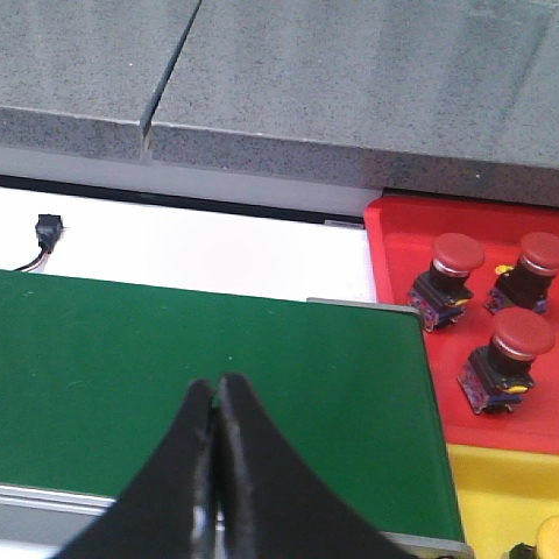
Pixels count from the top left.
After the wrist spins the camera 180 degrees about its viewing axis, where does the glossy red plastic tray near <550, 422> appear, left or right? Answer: left
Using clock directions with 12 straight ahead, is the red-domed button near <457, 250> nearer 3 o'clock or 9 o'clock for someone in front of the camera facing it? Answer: 9 o'clock
